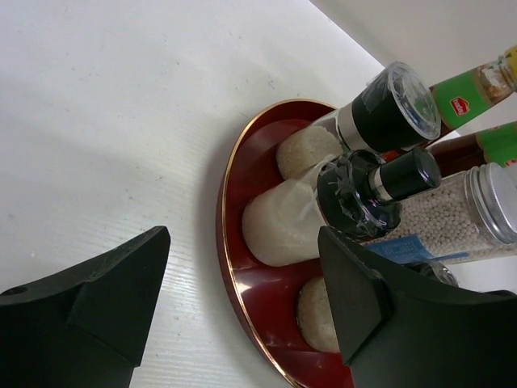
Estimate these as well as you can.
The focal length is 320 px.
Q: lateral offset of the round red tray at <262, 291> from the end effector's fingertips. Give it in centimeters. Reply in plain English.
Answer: The horizontal offset in the image from the tool tip to the round red tray at <262, 291> is 1.3 cm right.
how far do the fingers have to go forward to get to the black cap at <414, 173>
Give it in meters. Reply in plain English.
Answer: The gripper's remaining advance to be level with the black cap at <414, 173> is 0.032 m.
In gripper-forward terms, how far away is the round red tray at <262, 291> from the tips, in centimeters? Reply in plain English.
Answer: For the fingertips to be even with the round red tray at <262, 291>, the arm must advance 2.2 cm.
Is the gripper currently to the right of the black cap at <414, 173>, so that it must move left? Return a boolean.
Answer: false
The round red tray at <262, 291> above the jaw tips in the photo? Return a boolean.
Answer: False.
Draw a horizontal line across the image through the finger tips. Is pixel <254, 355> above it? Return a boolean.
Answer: False.
